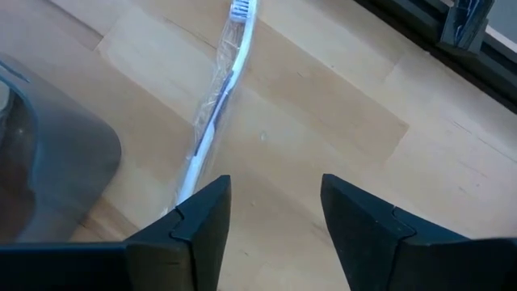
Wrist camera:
Tell me whether the toothbrush is left or right of the end effector.
Left.
The toothbrush — how far ahead of the fingertips along the approach axis? A rough figure will do.
Roughly 10 centimeters ahead of the tips.
